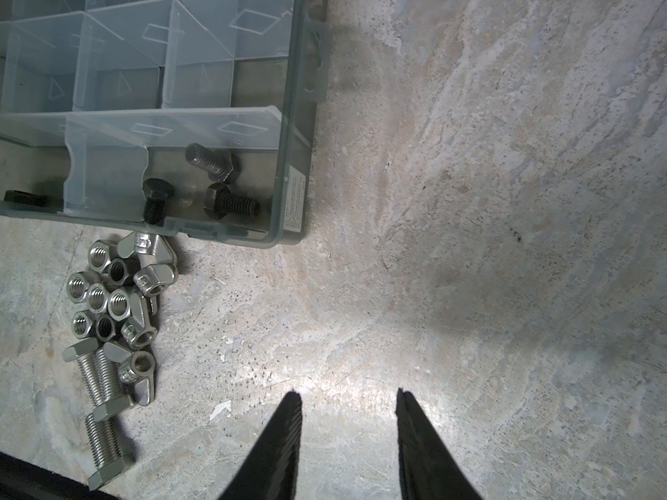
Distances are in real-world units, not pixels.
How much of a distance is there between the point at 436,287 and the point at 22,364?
0.38 metres

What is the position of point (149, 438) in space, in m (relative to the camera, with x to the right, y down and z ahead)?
(-0.146, 0.140, 0.232)

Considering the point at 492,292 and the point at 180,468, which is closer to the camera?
the point at 492,292

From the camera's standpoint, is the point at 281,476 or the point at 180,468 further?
the point at 180,468

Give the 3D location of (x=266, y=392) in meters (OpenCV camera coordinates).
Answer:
(-0.047, 0.095, 0.203)

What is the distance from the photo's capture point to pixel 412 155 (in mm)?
179

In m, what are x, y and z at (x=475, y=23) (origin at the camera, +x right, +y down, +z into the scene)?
(0.089, -0.133, 0.171)

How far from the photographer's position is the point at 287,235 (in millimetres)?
171

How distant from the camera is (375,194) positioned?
185mm

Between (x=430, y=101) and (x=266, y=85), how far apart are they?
0.393 ft

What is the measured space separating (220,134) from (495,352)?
212 millimetres

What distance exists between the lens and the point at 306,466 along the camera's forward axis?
192 millimetres

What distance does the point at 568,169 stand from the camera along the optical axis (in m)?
0.15

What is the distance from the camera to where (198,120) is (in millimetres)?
169

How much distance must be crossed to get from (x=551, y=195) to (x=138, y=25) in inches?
11.02

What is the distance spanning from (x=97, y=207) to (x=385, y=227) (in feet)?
0.65

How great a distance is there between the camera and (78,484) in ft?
0.83

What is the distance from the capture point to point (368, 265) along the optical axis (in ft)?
0.61

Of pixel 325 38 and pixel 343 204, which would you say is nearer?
pixel 325 38

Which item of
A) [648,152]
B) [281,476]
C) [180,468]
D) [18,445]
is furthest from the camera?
[18,445]

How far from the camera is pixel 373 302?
0.600ft

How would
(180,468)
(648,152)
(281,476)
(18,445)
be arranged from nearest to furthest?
(281,476) → (648,152) → (180,468) → (18,445)

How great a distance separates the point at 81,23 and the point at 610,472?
16.11 inches
